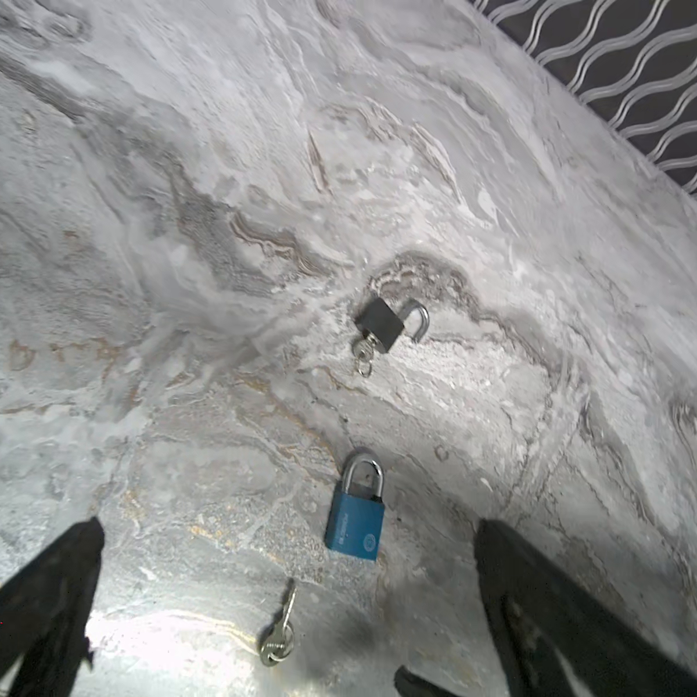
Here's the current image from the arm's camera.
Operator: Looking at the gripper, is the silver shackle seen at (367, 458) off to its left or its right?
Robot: right
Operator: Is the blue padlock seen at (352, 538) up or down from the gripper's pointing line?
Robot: down
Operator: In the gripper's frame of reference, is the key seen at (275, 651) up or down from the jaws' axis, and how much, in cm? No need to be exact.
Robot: down: 19 cm
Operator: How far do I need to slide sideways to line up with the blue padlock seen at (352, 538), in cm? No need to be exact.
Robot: right: 4 cm
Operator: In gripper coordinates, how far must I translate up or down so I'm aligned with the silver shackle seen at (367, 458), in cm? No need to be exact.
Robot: down: 12 cm
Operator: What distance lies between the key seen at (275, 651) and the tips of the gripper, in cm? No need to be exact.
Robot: 20 cm
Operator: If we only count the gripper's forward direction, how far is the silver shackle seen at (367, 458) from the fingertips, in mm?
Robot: 148 mm
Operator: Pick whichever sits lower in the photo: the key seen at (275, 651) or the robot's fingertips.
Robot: the key seen at (275, 651)
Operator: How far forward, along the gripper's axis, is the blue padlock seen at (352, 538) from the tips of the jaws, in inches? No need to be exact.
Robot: 4 in
